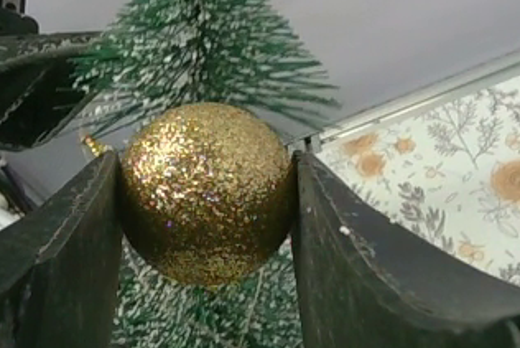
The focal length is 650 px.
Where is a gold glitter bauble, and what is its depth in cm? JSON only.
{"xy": [209, 177], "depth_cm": 12.1}
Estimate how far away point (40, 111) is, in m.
0.24
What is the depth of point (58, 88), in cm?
23.4
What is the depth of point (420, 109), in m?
0.67
